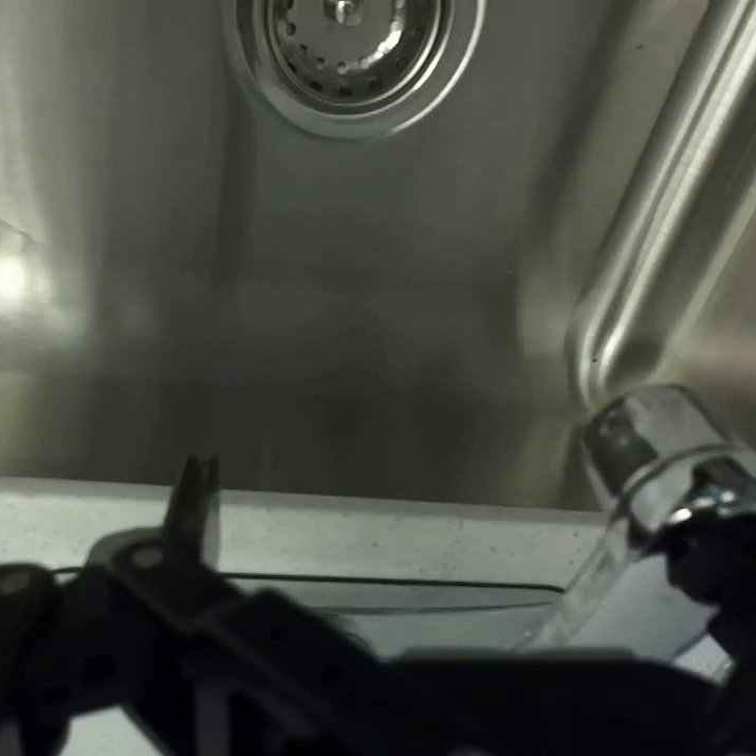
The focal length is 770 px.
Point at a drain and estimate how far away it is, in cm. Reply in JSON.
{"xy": [352, 64], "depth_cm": 37.1}
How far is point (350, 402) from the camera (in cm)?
42.9
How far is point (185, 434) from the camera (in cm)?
37.4
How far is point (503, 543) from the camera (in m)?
0.327
